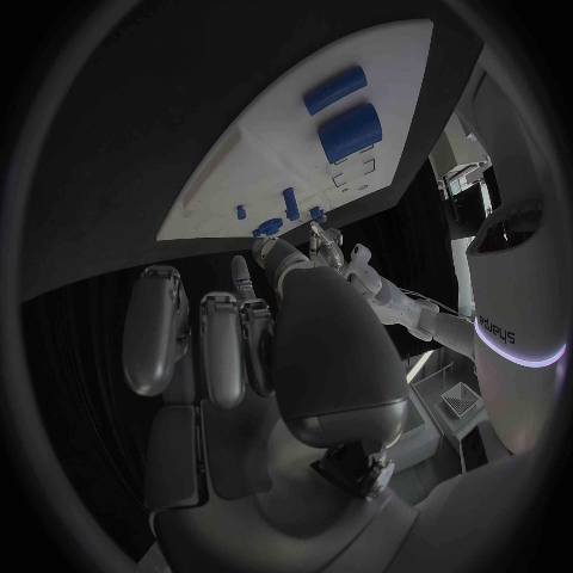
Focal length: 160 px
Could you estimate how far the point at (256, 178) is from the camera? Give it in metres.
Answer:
It's roughly 0.166 metres from the lens.
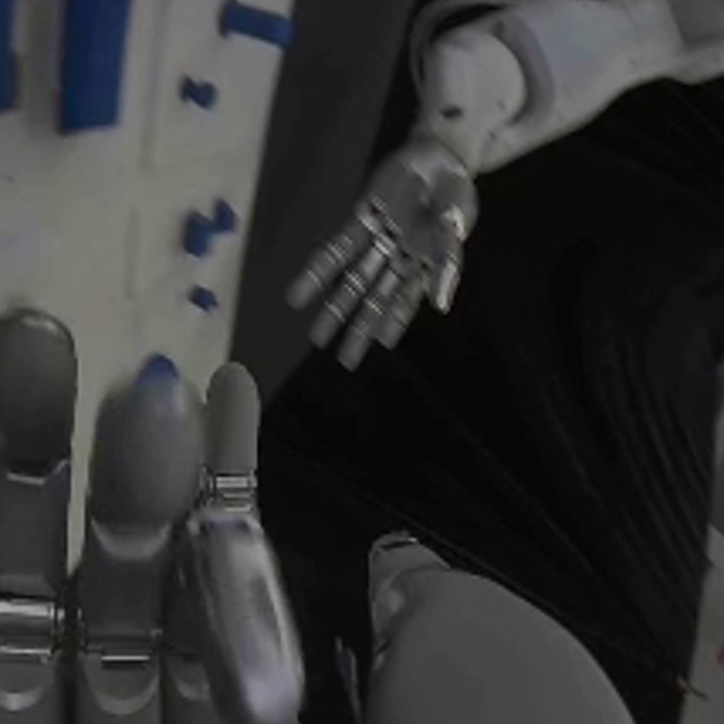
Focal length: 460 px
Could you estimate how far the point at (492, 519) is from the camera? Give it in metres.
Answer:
It's roughly 0.991 metres from the lens.
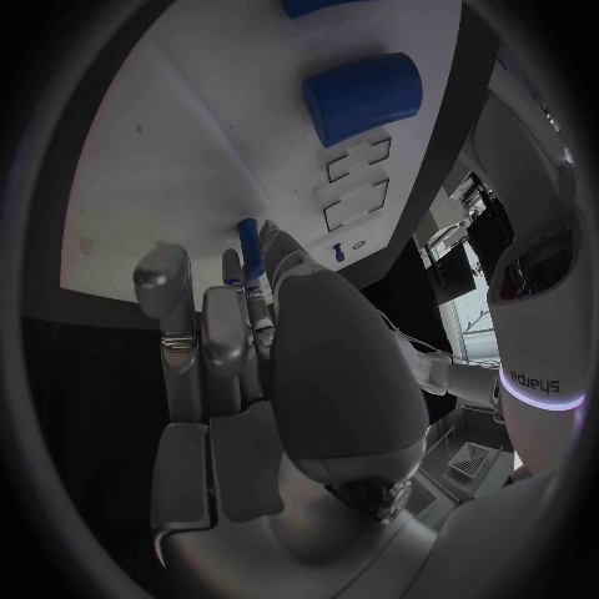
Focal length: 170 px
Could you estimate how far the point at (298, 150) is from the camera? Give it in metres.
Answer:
It's roughly 0.102 metres from the lens.
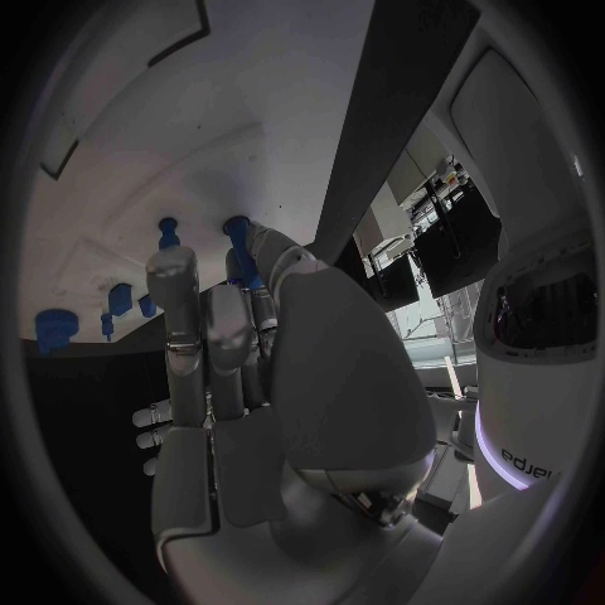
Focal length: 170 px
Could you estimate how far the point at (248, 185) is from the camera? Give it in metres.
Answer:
It's roughly 0.096 metres from the lens.
